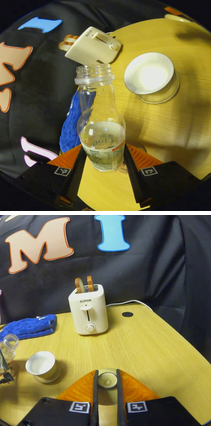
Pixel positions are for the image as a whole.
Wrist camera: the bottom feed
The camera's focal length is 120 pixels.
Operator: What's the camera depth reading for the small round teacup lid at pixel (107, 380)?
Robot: 0.122m
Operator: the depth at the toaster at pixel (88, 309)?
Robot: 0.348m
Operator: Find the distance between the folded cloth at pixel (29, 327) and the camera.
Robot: 0.467m
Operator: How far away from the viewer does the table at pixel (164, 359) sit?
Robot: 0.268m
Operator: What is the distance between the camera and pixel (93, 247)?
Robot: 0.481m
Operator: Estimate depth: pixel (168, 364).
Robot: 0.247m
